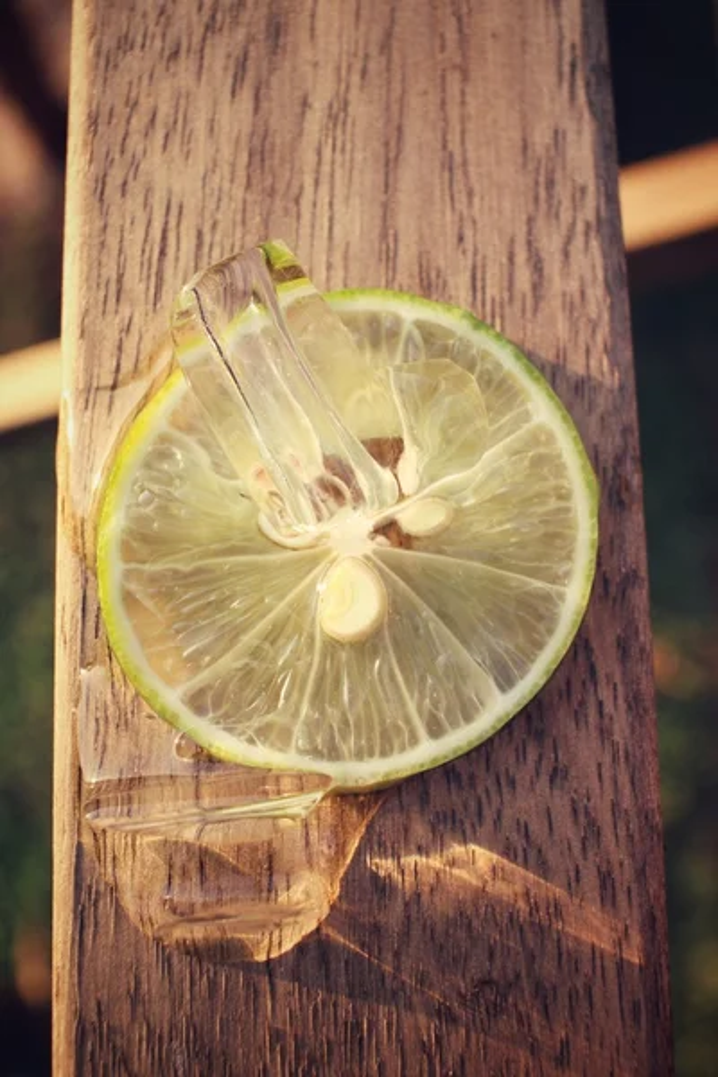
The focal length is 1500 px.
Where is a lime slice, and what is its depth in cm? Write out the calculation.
Pixel: (361, 582)
Opposite edges: (131, 679), (580, 442)
Size in the image = √((580 − 131)² + (679 − 442)²) = 508 px
Physical size ≈ 4.9 cm
Depth = focal length × physical size ÷ size in the image = 1500 × 4.9 ÷ 508 = 14.5 cm
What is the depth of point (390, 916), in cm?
14.6
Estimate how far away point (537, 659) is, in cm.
14.4
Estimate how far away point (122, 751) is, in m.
0.148
